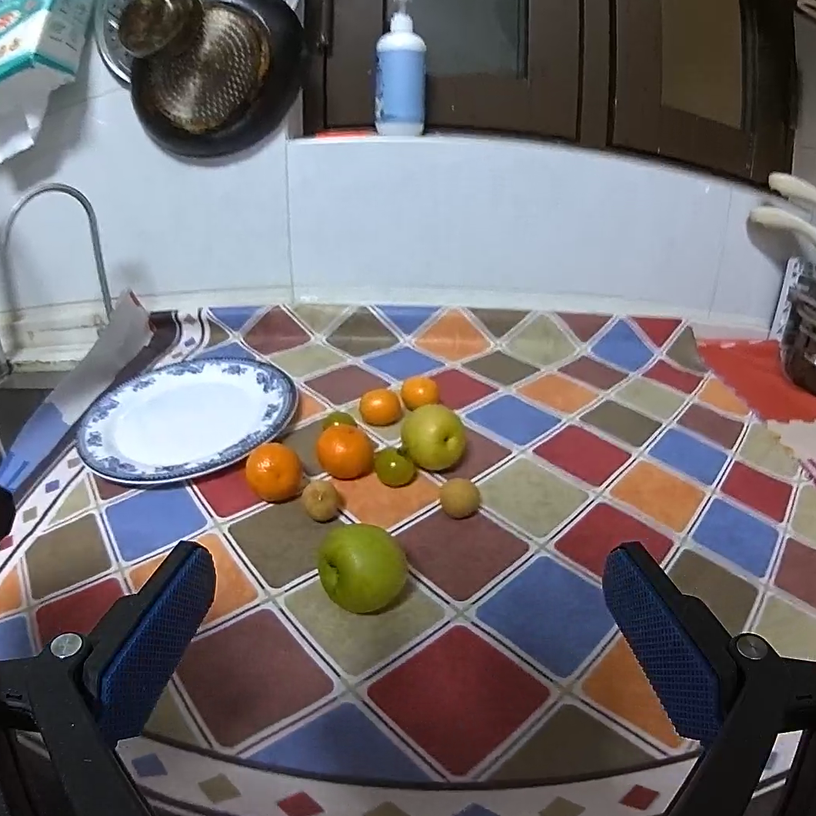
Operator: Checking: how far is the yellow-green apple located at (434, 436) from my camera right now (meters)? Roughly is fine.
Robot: It's about 0.34 meters away.
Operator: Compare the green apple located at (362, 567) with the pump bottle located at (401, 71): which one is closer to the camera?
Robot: I'd say the green apple.
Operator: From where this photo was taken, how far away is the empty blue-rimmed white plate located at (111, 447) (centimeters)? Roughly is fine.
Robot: 36 centimeters.
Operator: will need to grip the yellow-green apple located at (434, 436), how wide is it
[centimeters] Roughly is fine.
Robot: Roughly 5 centimeters.
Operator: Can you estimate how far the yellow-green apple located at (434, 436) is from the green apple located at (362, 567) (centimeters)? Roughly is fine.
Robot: About 13 centimeters apart.
